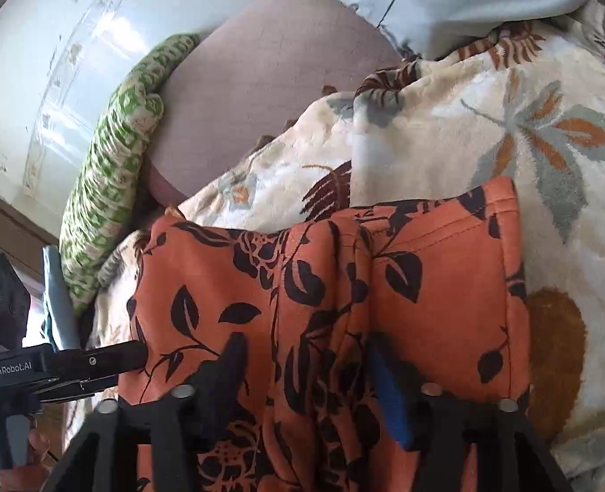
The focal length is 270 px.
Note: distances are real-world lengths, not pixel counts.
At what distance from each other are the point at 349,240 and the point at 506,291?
67 millimetres

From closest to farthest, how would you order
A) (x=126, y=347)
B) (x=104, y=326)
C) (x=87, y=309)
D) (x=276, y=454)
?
(x=276, y=454) → (x=126, y=347) → (x=104, y=326) → (x=87, y=309)

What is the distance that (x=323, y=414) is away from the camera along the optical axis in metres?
0.090

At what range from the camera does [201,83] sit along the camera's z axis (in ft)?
1.187

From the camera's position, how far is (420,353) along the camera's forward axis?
0.090 metres

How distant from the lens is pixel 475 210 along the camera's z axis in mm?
98

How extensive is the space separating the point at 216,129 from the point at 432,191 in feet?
1.134

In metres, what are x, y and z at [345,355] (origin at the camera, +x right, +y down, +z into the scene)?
(0.016, 0.041, 0.096)

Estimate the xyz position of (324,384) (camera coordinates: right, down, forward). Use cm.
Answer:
(0.8, 5.2, 9.4)

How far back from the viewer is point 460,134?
6.80 inches

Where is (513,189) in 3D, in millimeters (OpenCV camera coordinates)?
(89, -26, 88)

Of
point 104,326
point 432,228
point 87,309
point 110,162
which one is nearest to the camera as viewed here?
point 432,228

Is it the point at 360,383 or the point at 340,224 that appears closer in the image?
the point at 360,383

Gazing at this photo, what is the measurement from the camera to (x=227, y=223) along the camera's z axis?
311 millimetres

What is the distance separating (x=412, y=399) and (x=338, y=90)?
1.175 ft

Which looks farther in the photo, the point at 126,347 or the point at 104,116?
the point at 104,116

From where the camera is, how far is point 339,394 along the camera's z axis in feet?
0.305

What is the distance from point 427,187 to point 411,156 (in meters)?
0.035

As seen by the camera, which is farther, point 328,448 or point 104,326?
point 104,326

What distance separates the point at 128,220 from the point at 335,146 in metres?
0.454

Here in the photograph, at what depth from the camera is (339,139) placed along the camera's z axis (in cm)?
25.4

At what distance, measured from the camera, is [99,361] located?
0.121 m
